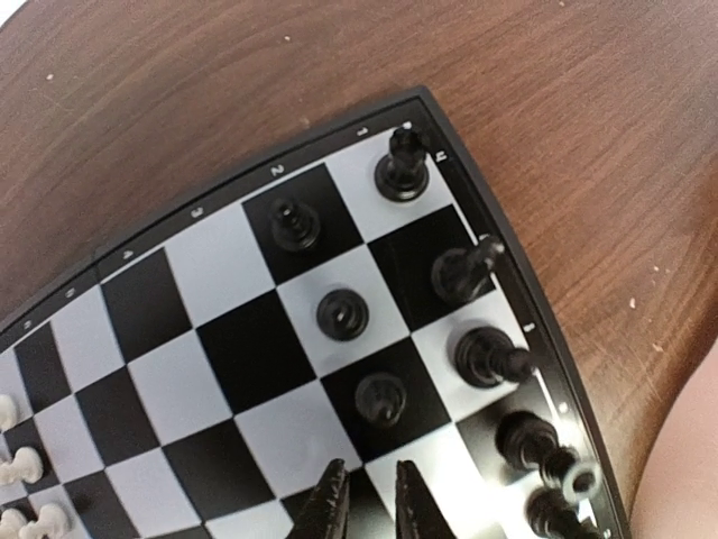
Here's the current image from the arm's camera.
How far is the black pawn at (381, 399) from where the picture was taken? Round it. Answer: 4 inches
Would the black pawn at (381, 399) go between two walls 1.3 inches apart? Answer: yep
